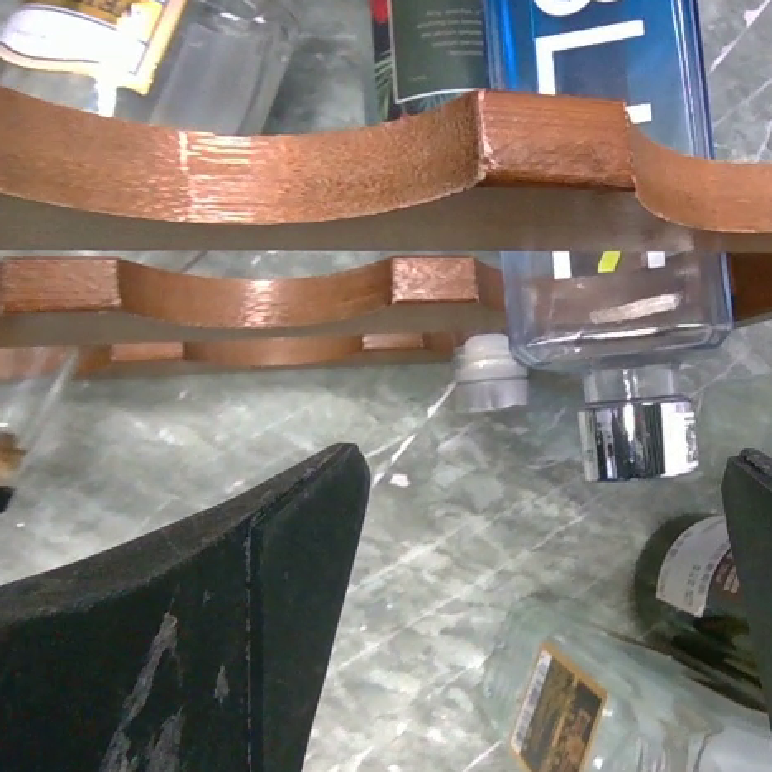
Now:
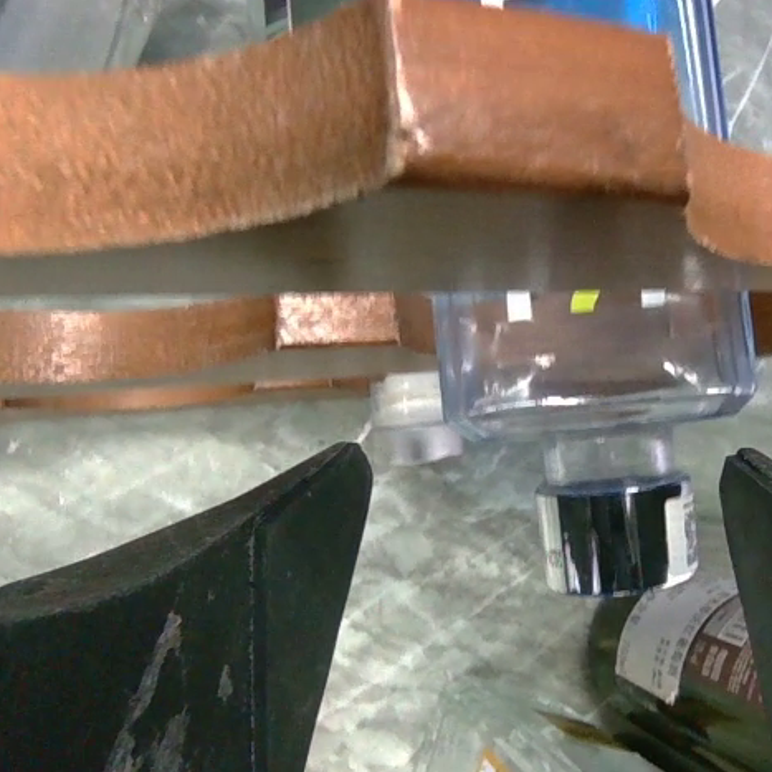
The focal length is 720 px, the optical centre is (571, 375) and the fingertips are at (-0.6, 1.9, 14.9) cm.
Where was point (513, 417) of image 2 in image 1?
[558, 347]
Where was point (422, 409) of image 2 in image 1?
[494, 366]
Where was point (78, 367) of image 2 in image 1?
[257, 317]
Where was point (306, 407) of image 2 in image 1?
[400, 369]
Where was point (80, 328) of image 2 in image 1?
[258, 290]
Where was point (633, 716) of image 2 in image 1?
[676, 639]
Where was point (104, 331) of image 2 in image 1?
[274, 293]
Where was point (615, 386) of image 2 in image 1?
[632, 324]
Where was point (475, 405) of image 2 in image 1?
[532, 340]
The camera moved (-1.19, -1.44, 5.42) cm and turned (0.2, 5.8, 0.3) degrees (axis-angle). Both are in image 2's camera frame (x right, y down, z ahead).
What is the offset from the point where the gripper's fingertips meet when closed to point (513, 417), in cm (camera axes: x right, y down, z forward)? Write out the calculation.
Match in image 1: (558, 347)
Lens distortion: small
Without the rotation = (558, 347) rotated by (-0.2, -5.8, -0.3) degrees = (485, 350)
Disparity in y = 350 - 417 = -67 px
Pixels from centre = 350 - 375 = -25 px
Depth = (focal length × move down - pixels from centre × move ahead) / disparity = (720 × (-1.44) - (-25) × 5.42) / (-67) = (-1036.8 - (-135.5)) / (-67) = -901.3 / (-67) = 13.5 cm
Right of the camera = (x - centre x) × depth / focal length = (513 - 571) × 13.5 / 720 = -1.1 cm
Down from the camera = (y - centre y) × depth / focal length = (417 - 375) × 13.5 / 720 = 0.8 cm
From the fingertips = (right, down, depth) - fingertips = (-1.1, 0.8, 13.5) - (-0.6, 1.9, 14.9) = (-0.5, -1.1, -1.4) cm
Would the fingertips close on that exact spot? maybe
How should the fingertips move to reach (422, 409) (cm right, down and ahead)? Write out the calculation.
Match in image 1: (494, 366)
Lens distortion: small
Without the rotation = (494, 366) rotated by (-0.2, -5.8, -0.3) degrees = (419, 369)
Disparity in y = 369 - 409 = -40 px
Pixels from centre = 369 - 375 = -6 px
Depth = (focal length × move down - pixels from centre × move ahead) / disparity = (720 × (-1.44) - (-6) × 5.42) / (-40) = (-1036.8 - (-32.52)) / (-40) = -1004.28 / (-40) = 25.1 cm
Right of the camera = (x - centre x) × depth / focal length = (422 - 571) × 25.1 / 720 = -5.2 cm
Down from the camera = (y - centre y) × depth / focal length = (409 - 375) × 25.1 / 720 = 1.2 cm
From the fingertips = (right, down, depth) - fingertips = (-5.2, 1.2, 25.1) - (-0.6, 1.9, 14.9) = (-4.6, -0.7, 10.2) cm
Would the fingertips close on that exact spot? no
